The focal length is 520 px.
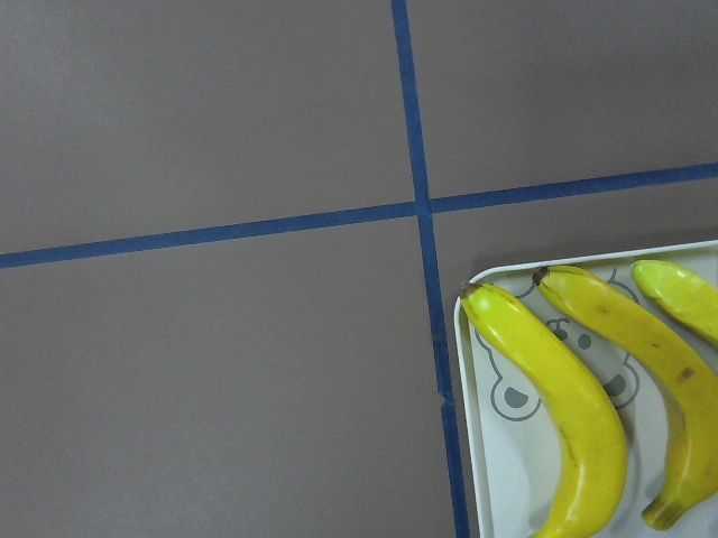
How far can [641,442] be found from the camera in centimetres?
36.5

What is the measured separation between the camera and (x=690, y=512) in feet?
1.206

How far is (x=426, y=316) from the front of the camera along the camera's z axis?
36.4 cm

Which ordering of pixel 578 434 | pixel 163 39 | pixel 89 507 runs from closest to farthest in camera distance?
1. pixel 578 434
2. pixel 163 39
3. pixel 89 507

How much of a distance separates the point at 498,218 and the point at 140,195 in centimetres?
24.9

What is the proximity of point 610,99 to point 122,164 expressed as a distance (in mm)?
336

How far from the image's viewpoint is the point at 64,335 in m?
0.374

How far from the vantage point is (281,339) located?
1.209 ft

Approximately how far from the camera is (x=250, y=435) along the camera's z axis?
1.227ft

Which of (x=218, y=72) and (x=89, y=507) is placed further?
(x=89, y=507)

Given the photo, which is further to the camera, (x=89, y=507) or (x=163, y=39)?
(x=89, y=507)

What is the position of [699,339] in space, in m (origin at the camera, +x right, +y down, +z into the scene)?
(0.228, 0.045, 0.349)

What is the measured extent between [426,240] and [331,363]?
0.359ft

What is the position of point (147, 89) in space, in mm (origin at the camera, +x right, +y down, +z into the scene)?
(-147, -127, 360)

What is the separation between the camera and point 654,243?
13.97 inches

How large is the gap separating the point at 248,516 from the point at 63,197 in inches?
10.37

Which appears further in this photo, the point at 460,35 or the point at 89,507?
the point at 89,507

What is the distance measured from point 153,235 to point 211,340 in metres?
0.084

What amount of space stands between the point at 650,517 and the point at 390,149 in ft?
1.012

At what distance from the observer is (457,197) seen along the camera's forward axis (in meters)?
0.357

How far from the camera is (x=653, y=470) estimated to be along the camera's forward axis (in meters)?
0.366

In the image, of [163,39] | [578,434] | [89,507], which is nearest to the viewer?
[578,434]

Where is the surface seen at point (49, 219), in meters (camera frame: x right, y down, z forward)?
(-0.219, -0.038, 0.369)
